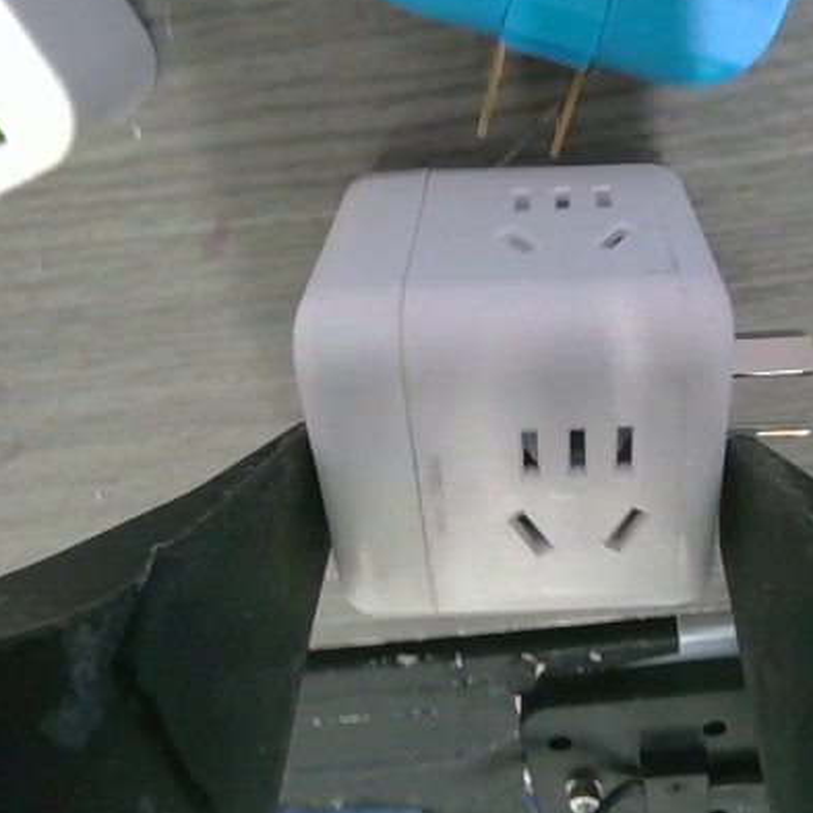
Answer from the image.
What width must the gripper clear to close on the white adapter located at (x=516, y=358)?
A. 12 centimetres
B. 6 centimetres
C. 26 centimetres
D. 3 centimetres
B
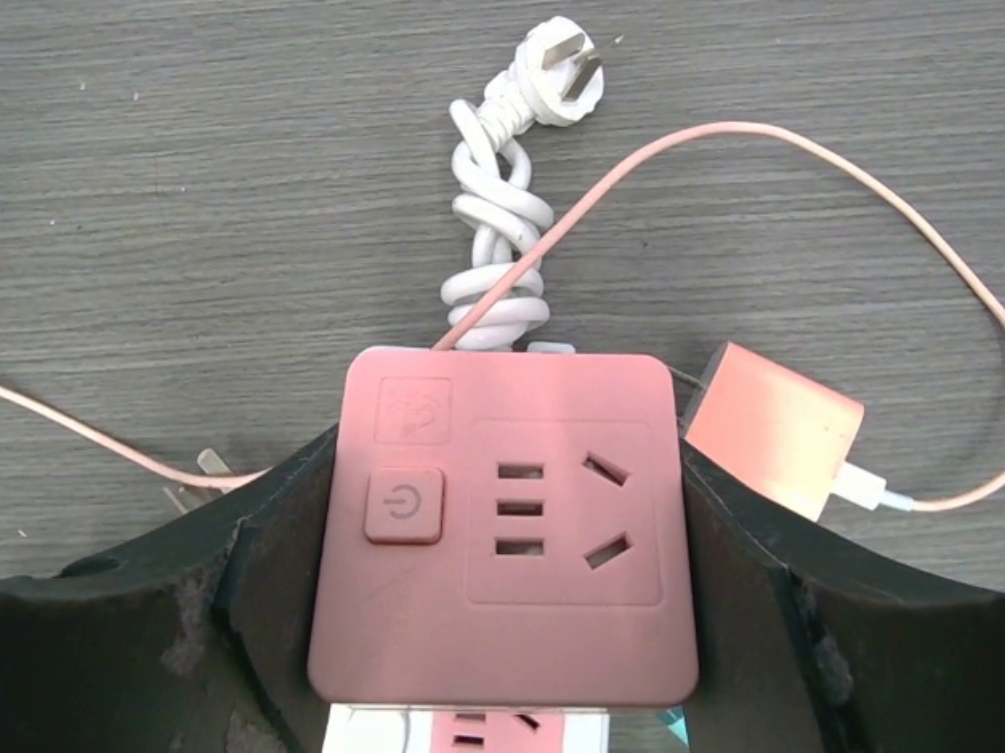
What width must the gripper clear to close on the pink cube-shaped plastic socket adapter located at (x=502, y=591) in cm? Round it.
6 centimetres
